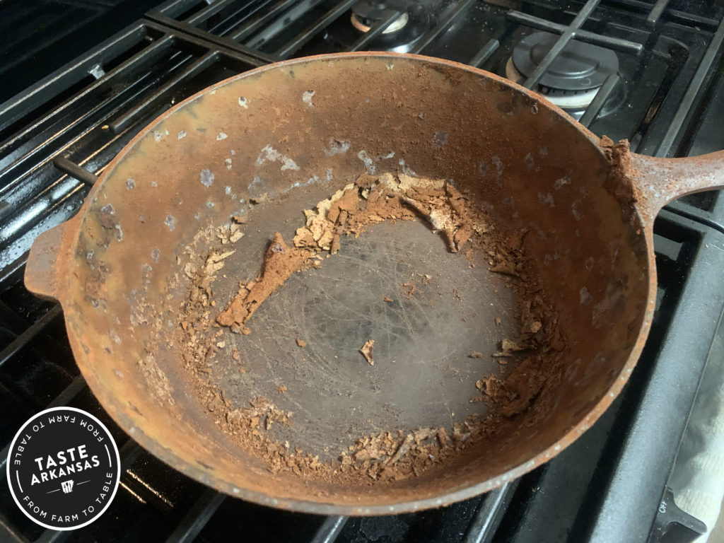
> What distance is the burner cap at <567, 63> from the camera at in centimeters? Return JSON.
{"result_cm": 43.7}
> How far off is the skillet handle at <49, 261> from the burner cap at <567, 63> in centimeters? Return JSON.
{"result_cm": 35.6}
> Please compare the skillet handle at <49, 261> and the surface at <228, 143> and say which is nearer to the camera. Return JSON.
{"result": "skillet handle at <49, 261>"}
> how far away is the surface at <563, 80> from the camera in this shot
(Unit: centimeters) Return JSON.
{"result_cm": 42.7}
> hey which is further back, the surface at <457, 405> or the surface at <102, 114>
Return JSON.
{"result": "surface at <102, 114>"}
